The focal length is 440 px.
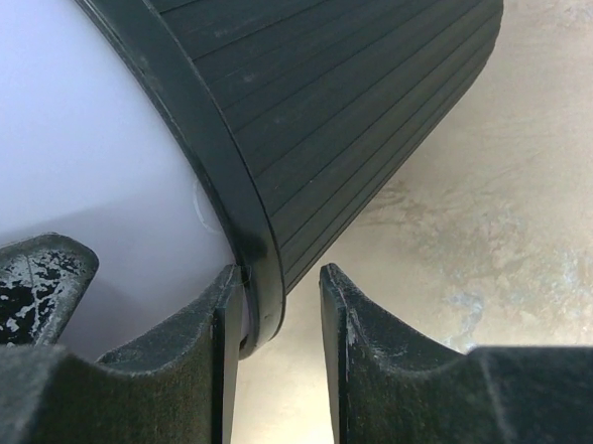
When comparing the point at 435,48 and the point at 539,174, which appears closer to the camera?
the point at 435,48

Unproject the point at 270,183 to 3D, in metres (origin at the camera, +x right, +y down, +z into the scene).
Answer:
(-0.008, -0.012, 0.141)

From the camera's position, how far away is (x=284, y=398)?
41.5cm

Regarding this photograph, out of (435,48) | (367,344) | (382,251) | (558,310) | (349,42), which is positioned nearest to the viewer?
(367,344)

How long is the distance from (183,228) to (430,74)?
155 millimetres

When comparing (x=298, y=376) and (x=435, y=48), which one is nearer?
(x=435, y=48)

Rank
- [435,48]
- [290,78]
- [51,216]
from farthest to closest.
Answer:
[435,48], [290,78], [51,216]

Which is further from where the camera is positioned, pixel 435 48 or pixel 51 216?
pixel 435 48

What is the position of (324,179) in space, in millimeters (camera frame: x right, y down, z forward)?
(10, -16, 163)

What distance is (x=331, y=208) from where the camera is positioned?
0.569 ft

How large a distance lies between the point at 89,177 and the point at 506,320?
345 millimetres

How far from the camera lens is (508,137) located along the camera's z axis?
14.81 inches

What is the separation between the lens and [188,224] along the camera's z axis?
12.0cm

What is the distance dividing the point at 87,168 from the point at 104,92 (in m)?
0.019

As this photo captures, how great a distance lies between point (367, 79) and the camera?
0.173 meters

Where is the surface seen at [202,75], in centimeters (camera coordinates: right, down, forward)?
(-2.6, -4.1, 12.0)

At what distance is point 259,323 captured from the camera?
147 mm

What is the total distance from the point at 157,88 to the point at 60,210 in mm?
39

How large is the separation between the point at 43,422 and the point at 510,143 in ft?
1.335

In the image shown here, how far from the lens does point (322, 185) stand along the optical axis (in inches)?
6.43

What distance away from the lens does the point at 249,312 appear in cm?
14.3

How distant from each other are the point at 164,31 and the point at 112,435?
0.311ft

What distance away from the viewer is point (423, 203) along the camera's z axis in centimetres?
39.5
